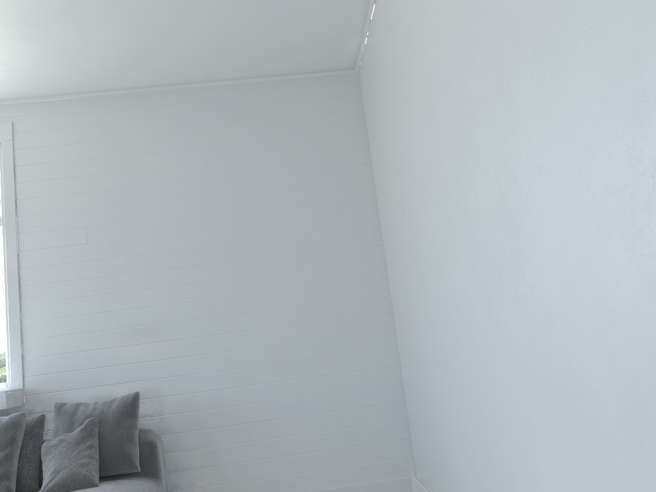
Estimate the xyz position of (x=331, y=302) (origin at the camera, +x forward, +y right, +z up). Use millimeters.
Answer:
(4824, 30, -394)

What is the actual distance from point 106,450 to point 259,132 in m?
2.83

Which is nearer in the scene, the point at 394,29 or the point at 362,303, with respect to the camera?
the point at 394,29

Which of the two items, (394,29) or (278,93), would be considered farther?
(278,93)

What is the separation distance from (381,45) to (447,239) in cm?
179

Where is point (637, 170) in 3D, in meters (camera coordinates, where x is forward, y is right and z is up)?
(1.38, 0.75, 0.21)

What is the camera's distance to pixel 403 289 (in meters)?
4.25

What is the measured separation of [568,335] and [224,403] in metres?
3.39

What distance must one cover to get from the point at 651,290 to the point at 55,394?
448 centimetres

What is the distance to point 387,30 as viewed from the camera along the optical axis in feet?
12.6

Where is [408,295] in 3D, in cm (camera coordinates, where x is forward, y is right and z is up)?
(412, 58, -28)

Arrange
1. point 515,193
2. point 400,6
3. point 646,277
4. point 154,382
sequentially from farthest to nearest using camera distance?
point 154,382 → point 400,6 → point 515,193 → point 646,277

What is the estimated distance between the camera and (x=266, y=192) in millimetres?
4940

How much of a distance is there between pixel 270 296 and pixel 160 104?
6.43 feet

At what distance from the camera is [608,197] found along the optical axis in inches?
59.4

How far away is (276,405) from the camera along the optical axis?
4.66m

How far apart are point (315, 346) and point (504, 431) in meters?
2.44

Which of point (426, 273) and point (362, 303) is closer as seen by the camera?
point (426, 273)

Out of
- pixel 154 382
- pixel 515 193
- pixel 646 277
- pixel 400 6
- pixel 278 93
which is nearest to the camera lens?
pixel 646 277

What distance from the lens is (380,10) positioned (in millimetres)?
3958

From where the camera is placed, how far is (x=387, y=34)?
3847 millimetres

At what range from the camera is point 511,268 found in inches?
86.7

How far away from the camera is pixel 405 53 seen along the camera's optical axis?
11.3 ft
